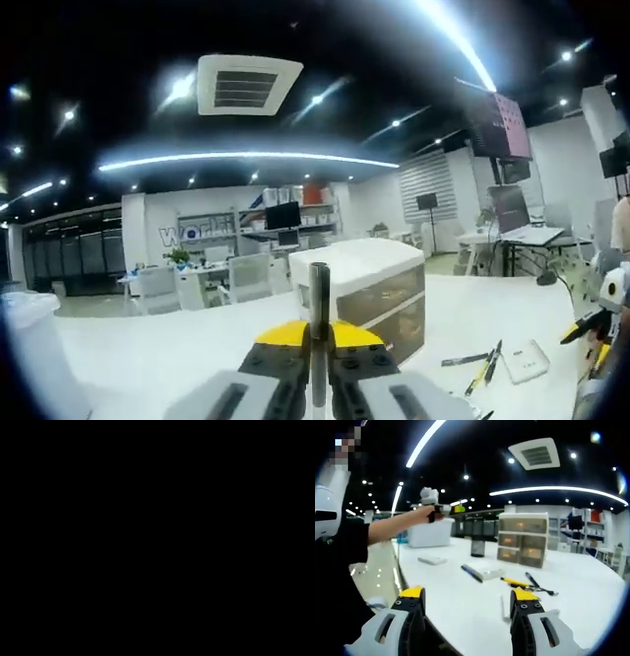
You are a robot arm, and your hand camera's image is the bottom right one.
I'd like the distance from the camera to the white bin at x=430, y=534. about 31.0 inches
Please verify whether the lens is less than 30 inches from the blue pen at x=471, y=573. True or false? true
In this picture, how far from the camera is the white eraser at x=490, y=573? about 11.8 inches
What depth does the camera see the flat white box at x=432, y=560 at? about 15.8 inches
